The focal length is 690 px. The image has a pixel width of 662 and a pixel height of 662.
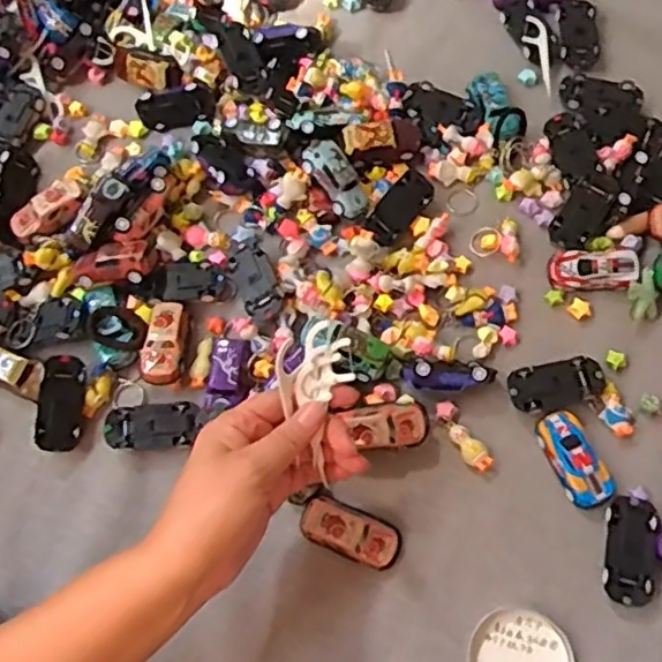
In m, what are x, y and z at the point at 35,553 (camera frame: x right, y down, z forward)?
(-0.198, 0.149, 0.460)

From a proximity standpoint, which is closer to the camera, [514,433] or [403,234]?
[514,433]

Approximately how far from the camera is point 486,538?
0.452m

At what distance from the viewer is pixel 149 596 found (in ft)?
1.106

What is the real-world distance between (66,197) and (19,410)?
16.2 cm

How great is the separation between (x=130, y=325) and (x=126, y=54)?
0.245 meters

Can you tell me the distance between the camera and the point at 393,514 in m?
0.458

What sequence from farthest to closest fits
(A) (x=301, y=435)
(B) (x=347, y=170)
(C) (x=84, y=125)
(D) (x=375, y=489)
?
1. (C) (x=84, y=125)
2. (B) (x=347, y=170)
3. (D) (x=375, y=489)
4. (A) (x=301, y=435)

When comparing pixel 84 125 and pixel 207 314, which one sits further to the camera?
pixel 84 125

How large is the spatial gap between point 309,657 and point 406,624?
0.212ft

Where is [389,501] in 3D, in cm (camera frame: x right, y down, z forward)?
(3.9, 11.5, 46.3)

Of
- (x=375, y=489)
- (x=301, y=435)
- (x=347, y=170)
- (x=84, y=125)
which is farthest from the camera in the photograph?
(x=84, y=125)

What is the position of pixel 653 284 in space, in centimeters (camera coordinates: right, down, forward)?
(23.5, -3.4, 50.1)

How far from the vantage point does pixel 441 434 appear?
47.9 cm

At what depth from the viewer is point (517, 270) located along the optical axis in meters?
0.524

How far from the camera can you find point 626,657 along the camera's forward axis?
1.405 feet

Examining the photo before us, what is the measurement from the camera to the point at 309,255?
0.528m

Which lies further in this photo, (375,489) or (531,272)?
(531,272)

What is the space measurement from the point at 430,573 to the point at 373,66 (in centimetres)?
40.6

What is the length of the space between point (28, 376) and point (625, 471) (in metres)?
0.423

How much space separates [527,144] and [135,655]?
460mm

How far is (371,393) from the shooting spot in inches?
18.95

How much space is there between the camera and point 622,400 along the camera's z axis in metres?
0.478
